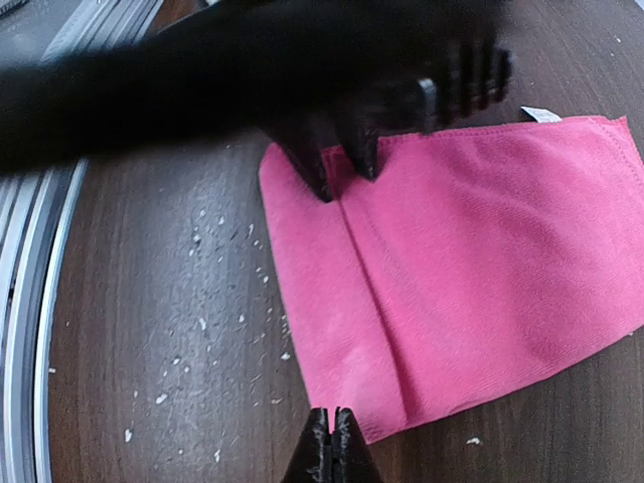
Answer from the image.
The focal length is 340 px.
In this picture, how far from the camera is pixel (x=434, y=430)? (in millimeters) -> 142 mm.
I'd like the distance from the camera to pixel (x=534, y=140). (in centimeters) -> 17.9 cm.
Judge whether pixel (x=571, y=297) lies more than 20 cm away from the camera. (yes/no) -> No.
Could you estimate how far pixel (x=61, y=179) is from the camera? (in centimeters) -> 20.6 cm.
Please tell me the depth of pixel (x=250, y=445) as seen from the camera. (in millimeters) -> 142 mm.
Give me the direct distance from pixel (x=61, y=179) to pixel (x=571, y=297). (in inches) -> 13.6 in.
